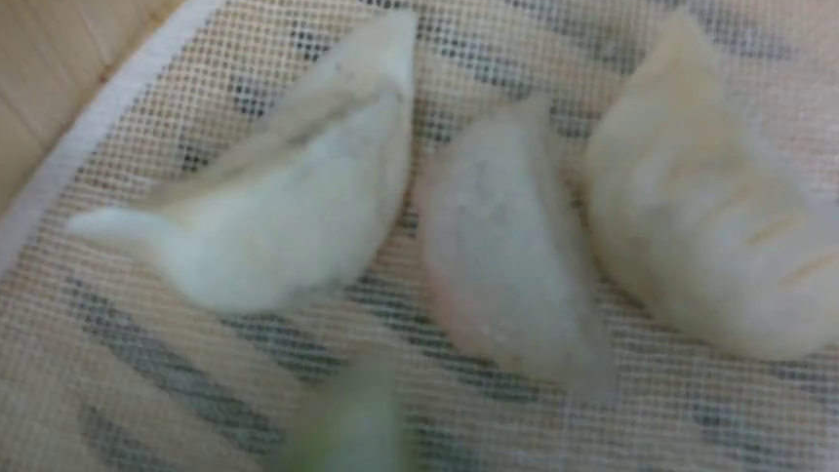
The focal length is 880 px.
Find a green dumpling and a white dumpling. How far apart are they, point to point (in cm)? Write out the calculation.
Green dumpling: at (350, 468), depth ≈ 11.2 cm
White dumpling: at (287, 216), depth ≈ 11.6 cm
Difference across the image ≈ 3.4 cm
Depth difference = 11.6 - 11.2 = 0.4 cm
Total distance = √(difference across the image² + depth difference²) = √(3.4² + 0.4²) = 3.4 cm
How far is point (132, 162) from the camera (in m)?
0.13
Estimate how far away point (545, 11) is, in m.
0.14
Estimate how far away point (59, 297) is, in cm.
12.3
